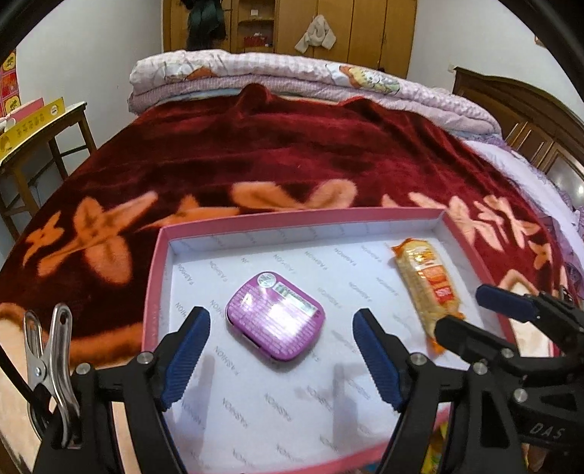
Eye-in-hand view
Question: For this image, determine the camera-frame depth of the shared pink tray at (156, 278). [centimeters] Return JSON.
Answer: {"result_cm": 13.4}

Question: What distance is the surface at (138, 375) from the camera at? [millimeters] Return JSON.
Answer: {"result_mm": 56}

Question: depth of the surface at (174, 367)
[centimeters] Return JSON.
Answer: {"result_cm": 6.6}

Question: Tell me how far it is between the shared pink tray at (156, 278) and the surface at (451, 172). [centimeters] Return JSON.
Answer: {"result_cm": 55.4}

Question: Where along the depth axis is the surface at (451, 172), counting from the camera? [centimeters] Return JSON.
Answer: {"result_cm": 41.7}

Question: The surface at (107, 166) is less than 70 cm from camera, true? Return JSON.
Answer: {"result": true}

